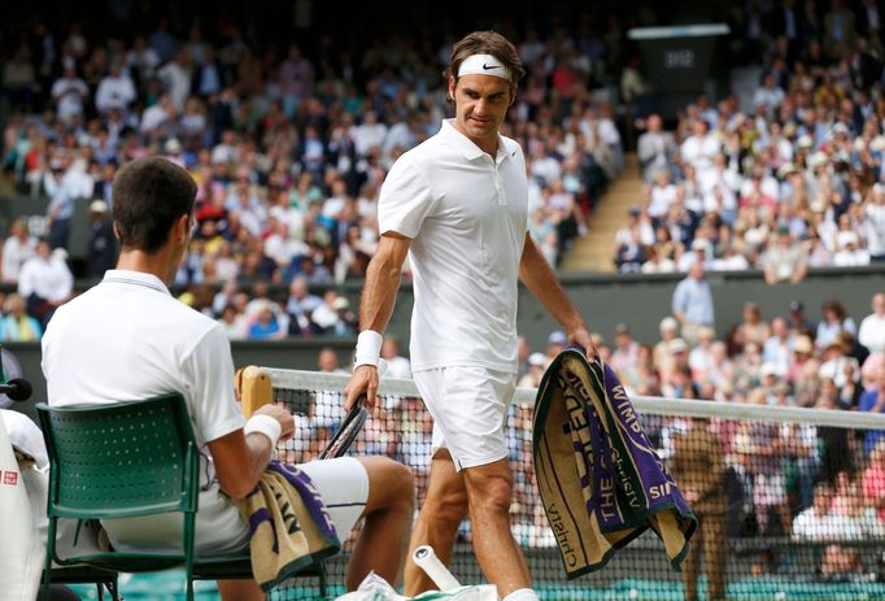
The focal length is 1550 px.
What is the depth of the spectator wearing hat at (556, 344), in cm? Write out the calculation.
Opposite edges: (547, 359), (568, 339)
Real size ~ 32.0 cm
Apparent size = sqrt((568 - 547)**2 + (359 - 339)**2) = 29 px
Depth = focal length * real size / apparent size = 1550 * 32.0 / 29 = 1710.3 cm
